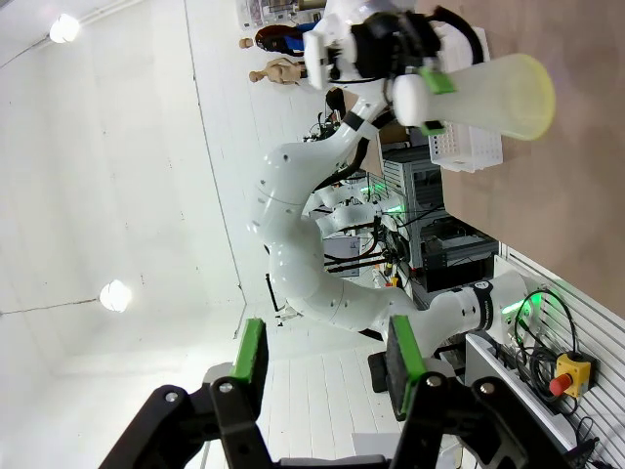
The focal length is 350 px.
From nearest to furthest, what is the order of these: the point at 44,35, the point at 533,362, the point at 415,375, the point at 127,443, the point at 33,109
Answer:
1. the point at 127,443
2. the point at 415,375
3. the point at 533,362
4. the point at 44,35
5. the point at 33,109

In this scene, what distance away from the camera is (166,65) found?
12.203ft

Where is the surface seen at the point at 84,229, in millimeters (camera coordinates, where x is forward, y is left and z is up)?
(4266, 3225, 162)

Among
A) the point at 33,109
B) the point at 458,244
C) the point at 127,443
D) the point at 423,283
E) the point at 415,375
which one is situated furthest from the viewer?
the point at 33,109

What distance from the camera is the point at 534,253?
1.794ft

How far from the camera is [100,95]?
3.70 metres

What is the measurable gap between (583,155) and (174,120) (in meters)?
4.39

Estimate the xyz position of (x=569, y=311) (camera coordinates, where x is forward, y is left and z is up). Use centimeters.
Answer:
(61.9, -56.3, -15.5)

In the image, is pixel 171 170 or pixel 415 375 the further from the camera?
pixel 171 170

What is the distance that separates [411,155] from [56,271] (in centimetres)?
487.0

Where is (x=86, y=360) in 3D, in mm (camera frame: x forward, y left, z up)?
(4043, 3176, -1673)

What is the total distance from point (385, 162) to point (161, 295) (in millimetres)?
4025

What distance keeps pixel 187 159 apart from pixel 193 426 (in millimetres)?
4495

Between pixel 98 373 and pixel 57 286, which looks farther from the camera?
pixel 57 286

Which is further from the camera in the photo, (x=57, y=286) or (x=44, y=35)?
(x=57, y=286)

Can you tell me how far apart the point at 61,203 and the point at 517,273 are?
17.403ft

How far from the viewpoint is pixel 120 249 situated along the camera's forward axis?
4.46m

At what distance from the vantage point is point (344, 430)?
9.363 ft

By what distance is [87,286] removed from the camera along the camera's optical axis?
4.57 metres

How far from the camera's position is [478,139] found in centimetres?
58.0

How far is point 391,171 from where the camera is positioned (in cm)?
201.7

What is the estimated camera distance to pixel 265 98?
13.231 feet

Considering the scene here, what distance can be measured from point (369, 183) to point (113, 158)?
343.3 cm
